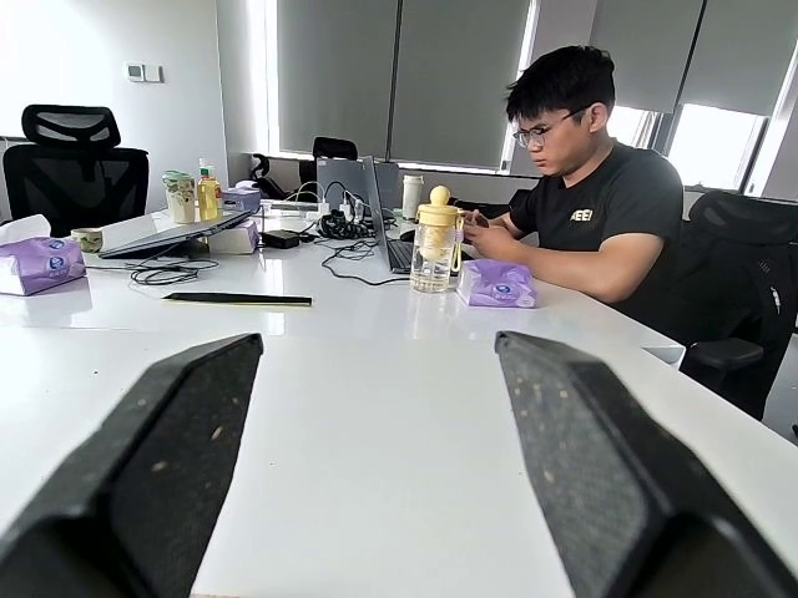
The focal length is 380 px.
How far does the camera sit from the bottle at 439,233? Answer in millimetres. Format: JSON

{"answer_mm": 677}

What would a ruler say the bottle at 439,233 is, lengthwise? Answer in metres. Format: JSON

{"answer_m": 0.186}

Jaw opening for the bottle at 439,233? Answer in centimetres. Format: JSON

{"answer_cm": 8.2}

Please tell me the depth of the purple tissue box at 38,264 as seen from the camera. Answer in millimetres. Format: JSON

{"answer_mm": 550}

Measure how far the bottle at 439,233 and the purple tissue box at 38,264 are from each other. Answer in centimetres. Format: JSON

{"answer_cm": 62.0}

